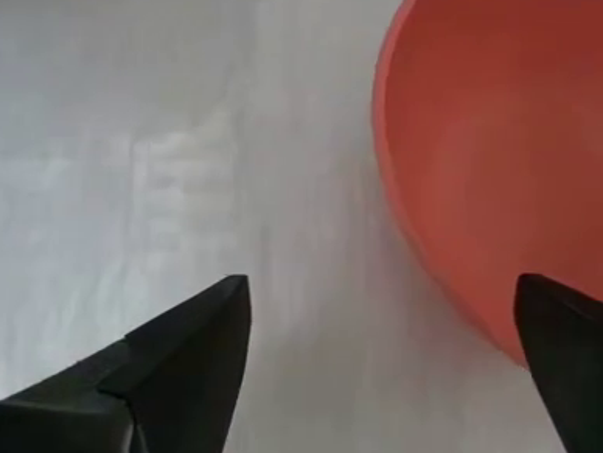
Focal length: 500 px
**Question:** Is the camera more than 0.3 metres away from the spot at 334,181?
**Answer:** No

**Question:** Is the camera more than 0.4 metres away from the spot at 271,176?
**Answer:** No

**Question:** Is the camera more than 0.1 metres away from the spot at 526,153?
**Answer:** Yes

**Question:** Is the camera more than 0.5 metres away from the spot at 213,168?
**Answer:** No

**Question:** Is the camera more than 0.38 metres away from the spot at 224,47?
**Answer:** No

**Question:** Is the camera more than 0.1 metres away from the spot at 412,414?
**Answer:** Yes

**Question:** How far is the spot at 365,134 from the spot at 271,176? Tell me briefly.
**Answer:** 0.045 metres

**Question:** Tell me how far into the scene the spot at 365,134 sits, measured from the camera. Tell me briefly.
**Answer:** About 0.213 metres.

